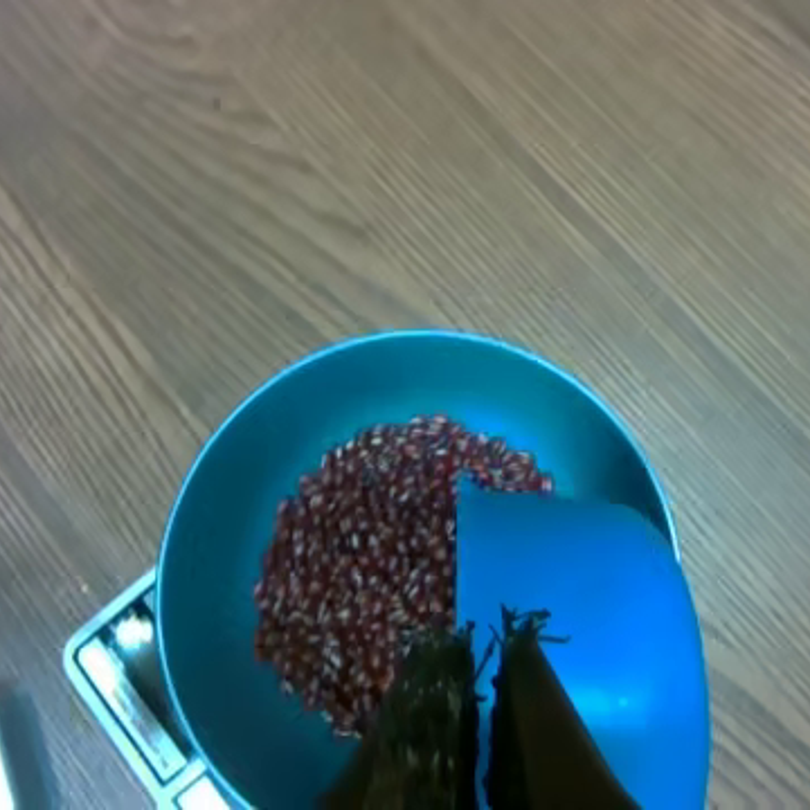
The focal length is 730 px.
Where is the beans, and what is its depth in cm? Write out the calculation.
Location: (354, 561)
Edge pixels: (278, 673), (470, 432)
Span in the image = sqrt((470 - 278)^2 + (673 - 432)^2) = 308 px
True span ≈ 11.7 cm
Depth = focal length * true span / span in the image = 730 * 11.7 / 308 = 27.7 cm
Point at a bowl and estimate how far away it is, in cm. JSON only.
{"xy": [221, 561], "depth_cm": 26.1}
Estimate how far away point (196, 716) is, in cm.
22.6
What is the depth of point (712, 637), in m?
0.33
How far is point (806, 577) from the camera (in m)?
0.34
